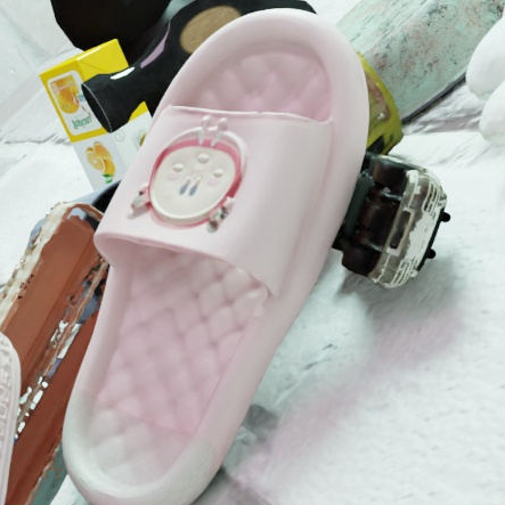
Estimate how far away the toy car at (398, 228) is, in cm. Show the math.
Endpoints: (416, 164), (373, 283)
Physical size ≈ 5.2 cm
Size in pixels = √((416 − 373)² + (283 − 164)²) = 127 px
Focal length ≈ 1050 px
Distance = focal length × physical size / size in pixels = 1050 × 5.2 / 127 = 43.0 cm
